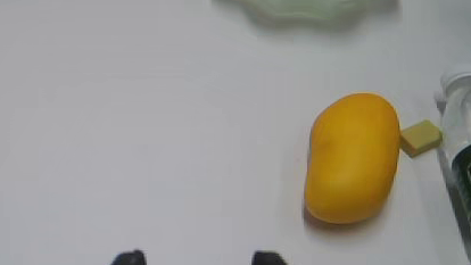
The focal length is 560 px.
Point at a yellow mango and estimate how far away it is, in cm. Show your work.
Position in the image: (355, 134)
Edges: (310, 154), (396, 162)
Size in pixels = sqrt((396 - 310)^2 + (162 - 154)^2) = 86 px
Physical size ≈ 5.9 cm
Depth = focal length * physical size / size in pixels = 560 * 5.9 / 86 = 38.4 cm
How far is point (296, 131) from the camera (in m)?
0.466
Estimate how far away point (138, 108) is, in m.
0.481
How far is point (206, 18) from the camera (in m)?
0.566
